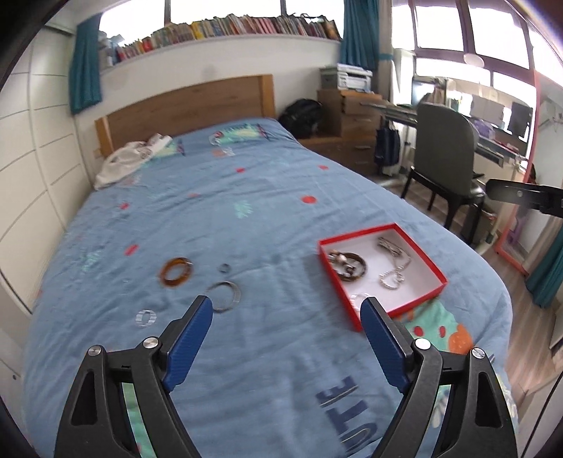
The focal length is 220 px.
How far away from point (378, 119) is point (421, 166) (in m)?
0.949

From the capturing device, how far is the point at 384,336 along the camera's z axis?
0.082 metres

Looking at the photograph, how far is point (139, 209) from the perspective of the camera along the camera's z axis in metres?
0.688

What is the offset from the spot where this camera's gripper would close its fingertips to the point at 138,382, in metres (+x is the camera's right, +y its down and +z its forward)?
(-0.048, 0.012, -0.083)

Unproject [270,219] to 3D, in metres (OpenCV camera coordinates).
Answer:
(-0.043, -0.057, 0.578)

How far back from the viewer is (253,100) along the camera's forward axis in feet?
5.040

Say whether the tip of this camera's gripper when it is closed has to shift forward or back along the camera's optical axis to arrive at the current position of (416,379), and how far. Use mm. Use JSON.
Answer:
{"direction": "back", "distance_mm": 78}

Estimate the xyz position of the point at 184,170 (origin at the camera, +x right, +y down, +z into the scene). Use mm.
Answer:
(-514, -355, 968)

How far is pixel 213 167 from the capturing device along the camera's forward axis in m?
0.943

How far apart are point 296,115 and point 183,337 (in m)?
1.838

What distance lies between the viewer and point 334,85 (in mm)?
1514

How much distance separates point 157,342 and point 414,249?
1.597 ft

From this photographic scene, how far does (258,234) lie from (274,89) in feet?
5.497

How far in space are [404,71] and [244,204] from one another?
2.114 metres

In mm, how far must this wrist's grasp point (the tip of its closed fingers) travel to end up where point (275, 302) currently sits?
255

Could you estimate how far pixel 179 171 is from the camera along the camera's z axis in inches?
37.85

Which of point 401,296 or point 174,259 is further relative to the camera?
point 174,259

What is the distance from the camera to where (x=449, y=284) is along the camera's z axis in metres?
0.362

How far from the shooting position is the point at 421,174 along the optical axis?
1.065 metres

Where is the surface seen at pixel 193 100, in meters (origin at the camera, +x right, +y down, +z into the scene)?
(-0.745, -1.120, 1.350)

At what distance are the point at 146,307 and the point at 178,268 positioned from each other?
0.388ft

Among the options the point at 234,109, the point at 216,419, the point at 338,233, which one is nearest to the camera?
the point at 216,419

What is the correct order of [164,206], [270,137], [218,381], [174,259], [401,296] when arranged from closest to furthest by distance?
[218,381] → [401,296] → [174,259] → [164,206] → [270,137]

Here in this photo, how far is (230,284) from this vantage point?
41.0 centimetres

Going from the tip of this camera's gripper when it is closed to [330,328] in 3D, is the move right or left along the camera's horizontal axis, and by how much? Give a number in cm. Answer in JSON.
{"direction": "right", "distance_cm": 7.2}

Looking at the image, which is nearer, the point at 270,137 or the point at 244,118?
the point at 270,137

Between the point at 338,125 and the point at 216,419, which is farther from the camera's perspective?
the point at 338,125
